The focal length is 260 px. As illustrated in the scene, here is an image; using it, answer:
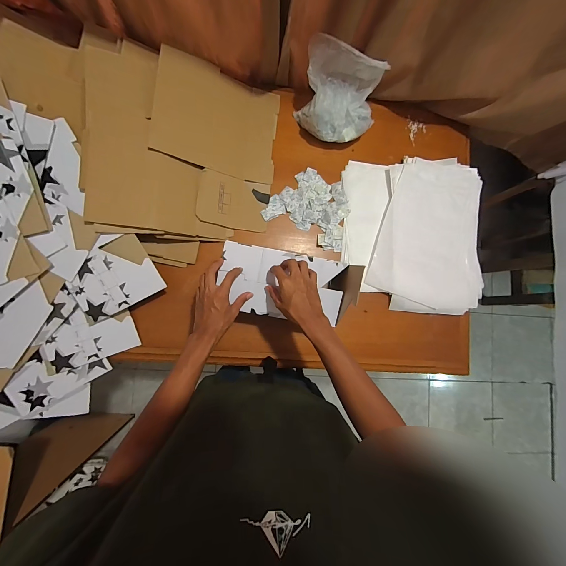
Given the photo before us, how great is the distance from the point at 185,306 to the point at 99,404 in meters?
1.012

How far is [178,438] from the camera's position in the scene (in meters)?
0.389

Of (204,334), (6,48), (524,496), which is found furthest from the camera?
(524,496)

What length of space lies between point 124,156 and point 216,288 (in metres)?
0.377

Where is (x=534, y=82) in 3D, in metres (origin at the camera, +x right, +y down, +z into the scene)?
(0.614, -0.490, 0.646)

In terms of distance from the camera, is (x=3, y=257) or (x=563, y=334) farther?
(x=563, y=334)

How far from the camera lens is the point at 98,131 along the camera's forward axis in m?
0.583

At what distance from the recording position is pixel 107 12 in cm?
60.2

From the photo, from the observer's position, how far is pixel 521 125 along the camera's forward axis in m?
0.852

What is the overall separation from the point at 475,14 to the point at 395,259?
509 mm

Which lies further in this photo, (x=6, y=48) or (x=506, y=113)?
(x=506, y=113)

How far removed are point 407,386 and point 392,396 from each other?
0.102 m

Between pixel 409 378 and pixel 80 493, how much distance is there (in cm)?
158.4

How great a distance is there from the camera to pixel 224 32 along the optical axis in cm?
59.5

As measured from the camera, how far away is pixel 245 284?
1.881 ft

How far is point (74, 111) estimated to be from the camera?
1.893 feet

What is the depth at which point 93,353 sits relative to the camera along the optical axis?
637 millimetres

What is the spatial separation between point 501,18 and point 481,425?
1.894 metres

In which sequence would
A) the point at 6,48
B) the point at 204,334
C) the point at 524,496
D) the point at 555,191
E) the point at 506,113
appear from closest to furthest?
the point at 204,334
the point at 6,48
the point at 506,113
the point at 555,191
the point at 524,496

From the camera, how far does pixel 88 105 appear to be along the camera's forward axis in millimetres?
581

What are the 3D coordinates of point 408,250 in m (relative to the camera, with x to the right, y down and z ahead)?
(0.348, -0.091, 0.736)

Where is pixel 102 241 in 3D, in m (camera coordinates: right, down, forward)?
(-0.403, -0.093, 0.592)

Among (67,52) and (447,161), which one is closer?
(67,52)
